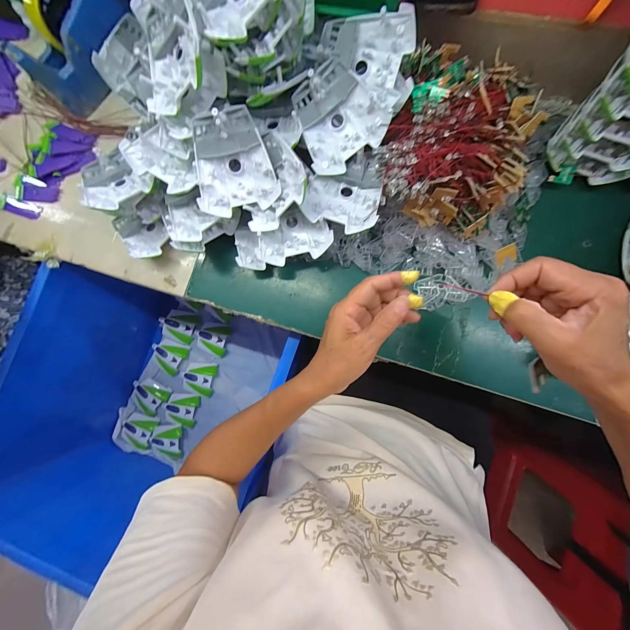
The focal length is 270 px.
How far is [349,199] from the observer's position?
0.350 meters

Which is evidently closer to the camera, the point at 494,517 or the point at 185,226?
the point at 185,226

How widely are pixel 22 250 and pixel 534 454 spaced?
1161 millimetres

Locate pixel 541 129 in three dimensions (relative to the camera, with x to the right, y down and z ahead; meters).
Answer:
(0.312, -0.255, 0.375)

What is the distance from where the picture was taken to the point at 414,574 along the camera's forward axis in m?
0.217

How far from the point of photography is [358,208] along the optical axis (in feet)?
1.138

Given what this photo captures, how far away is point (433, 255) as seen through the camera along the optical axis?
37.1 centimetres

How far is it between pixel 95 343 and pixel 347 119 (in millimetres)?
716

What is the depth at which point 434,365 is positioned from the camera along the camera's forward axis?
0.370 m

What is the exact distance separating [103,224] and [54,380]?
1.265 feet

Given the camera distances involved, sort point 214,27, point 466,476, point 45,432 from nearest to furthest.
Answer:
point 214,27 < point 466,476 < point 45,432

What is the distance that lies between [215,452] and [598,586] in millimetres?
826

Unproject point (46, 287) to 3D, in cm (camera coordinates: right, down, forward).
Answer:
(-48.7, -5.0, 49.4)

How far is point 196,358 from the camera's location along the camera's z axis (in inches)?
31.01

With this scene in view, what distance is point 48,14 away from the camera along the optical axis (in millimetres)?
385

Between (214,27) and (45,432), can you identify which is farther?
(45,432)

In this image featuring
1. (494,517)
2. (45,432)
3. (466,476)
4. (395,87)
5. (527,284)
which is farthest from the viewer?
(494,517)

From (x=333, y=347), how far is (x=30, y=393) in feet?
2.150

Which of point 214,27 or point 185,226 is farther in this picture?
point 185,226

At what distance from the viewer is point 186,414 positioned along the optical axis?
2.512 feet

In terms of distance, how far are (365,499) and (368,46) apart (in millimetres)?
536

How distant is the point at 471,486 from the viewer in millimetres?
398

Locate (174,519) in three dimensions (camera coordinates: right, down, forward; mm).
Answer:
(-135, 197, 262)
